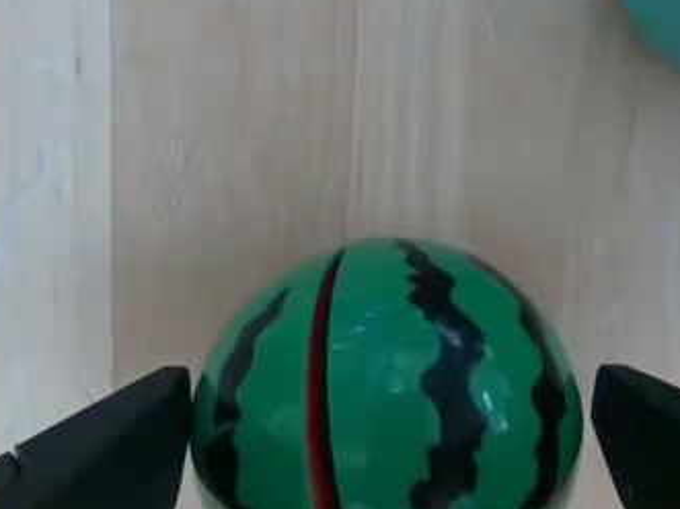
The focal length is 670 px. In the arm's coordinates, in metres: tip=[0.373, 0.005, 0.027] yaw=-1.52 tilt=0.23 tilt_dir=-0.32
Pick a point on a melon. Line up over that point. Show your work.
Melon: pixel (383, 432)
Spot straight below the gripper: (399, 400)
Error right in the image ≈ -0.006 m
Error up in the image ≈ 0.002 m
Image right, in the arm's axes = (cos(yaw), sin(yaw)) = (cos(-1.52), sin(-1.52)) = (0.051, -0.999)
Image up, in the arm's axes = (-sin(yaw), cos(yaw)) = (0.999, 0.051)
Move = error right · image right + error up · image up = -0.006 · (0.051, -0.999) + 0.002 · (0.999, 0.051) = (0.002, 0.006) m
Goal = tip + move = (0.373, 0.005) + (0.002, 0.006) = (0.375, 0.011) m
Distance to move = √(0.002² + 0.006²) = 0.006 m
Lined up already (within 0.02 m)? 0.006 < 0.02, so yes
